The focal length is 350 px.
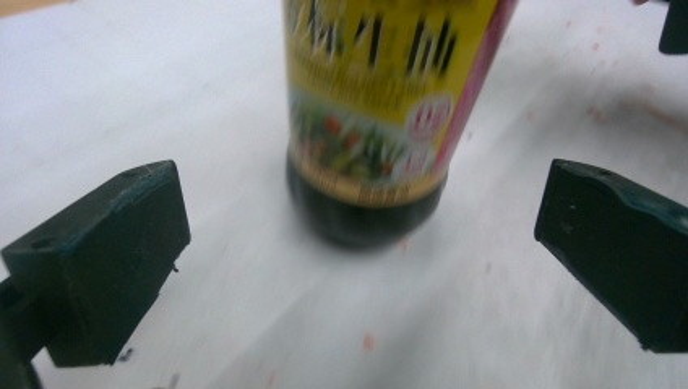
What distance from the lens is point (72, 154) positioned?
0.572 feet

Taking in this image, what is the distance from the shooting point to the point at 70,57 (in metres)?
0.239

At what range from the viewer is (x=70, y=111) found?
0.198 meters

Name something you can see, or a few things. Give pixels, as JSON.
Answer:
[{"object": "bottle", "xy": [382, 122]}]

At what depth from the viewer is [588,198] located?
0.077 meters

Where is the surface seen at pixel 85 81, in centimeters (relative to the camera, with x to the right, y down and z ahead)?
(-16.8, -7.3, 22.6)

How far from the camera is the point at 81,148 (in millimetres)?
181

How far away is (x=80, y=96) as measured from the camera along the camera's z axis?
0.212m

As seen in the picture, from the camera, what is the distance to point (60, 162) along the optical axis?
0.167 meters

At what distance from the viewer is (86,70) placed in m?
0.236
